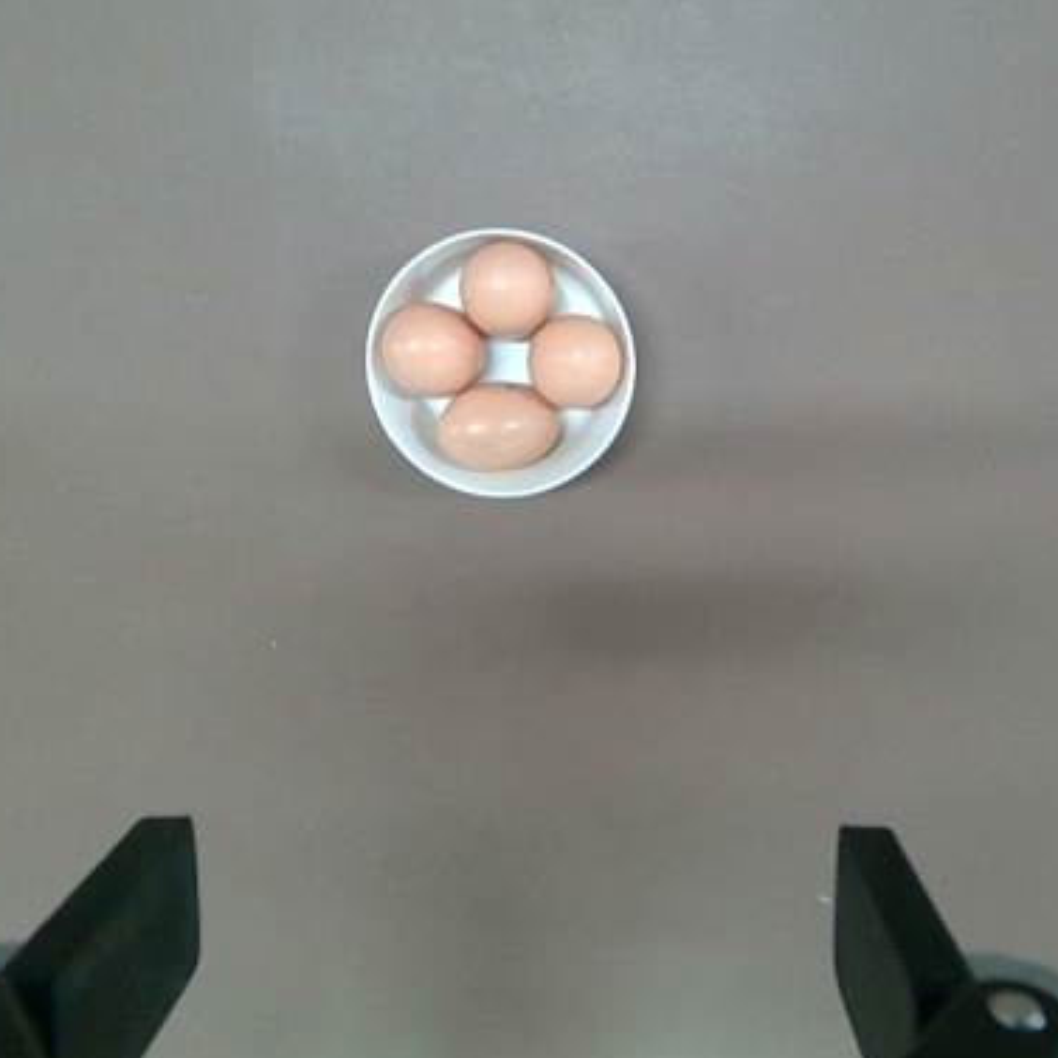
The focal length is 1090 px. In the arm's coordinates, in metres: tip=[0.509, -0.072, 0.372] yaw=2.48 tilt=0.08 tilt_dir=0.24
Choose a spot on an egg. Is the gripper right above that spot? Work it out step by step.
Egg: at (499, 426)
Spot straight below the gripper: (604, 450)
Error right in the picture ≈ -0.047 m
Error up in the picture ≈ 0.013 m
Picture right, in the arm's axes = (cos(yaw), sin(yaw)) = (cos(2.48), sin(2.48)) = (-0.789, 0.614)
Picture up, in the arm's axes = (-sin(yaw), cos(yaw)) = (-0.614, -0.789)
Move = error right × picture right + error up × picture up = -0.047 × (-0.789, 0.614) + 0.013 × (-0.614, -0.789) = (0.029, -0.039) m
New position = tip + move = (0.509, -0.072) + (0.029, -0.039) = (0.538, -0.111) m
Length of the move = √(0.029² + (-0.039)²) = 0.049 m
Lined up (within 0.02 m)? 0.049 ≥ 0.02, so no
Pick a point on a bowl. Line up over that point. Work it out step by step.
Bowl: at (431, 277)
Spot straight below the gripper: (604, 450)
Error right in the picture ≈ -0.079 m
Error up in the picture ≈ 0.078 m
Picture right, in the arm's axes = (cos(yaw), sin(yaw)) = (cos(2.48), sin(2.48)) = (-0.789, 0.614)
Picture up, in the arm's axes = (-sin(yaw), cos(yaw)) = (-0.614, -0.789)
Move = error right × picture right + error up × picture up = -0.079 × (-0.789, 0.614) + 0.078 × (-0.614, -0.789) = (0.014, -0.110) m
New position = tip + move = (0.509, -0.072) + (0.014, -0.110) = (0.523, -0.182) m
Length of the move = √(0.014² + (-0.110)²) = 0.111 m
Already lined up (within 0.02 m)? 0.111 ≥ 0.02, so no
